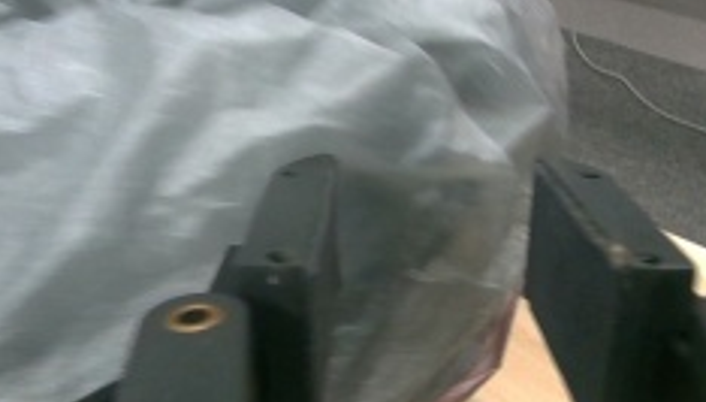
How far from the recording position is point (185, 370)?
2.39 inches

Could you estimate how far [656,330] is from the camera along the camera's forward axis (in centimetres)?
7.2

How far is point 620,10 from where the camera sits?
1.692 metres

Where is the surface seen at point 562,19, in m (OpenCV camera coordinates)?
(0.556, -0.480, 1.695)

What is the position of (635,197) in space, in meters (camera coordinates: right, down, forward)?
(0.553, -0.006, 1.267)

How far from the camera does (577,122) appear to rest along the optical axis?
143.1 centimetres

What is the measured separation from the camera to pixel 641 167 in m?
1.316

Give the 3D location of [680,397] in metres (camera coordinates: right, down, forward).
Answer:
(0.036, 0.021, 0.072)

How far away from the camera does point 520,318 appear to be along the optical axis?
413 millimetres

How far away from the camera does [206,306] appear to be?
0.227ft

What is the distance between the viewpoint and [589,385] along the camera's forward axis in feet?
0.261

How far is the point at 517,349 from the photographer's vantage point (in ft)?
1.315
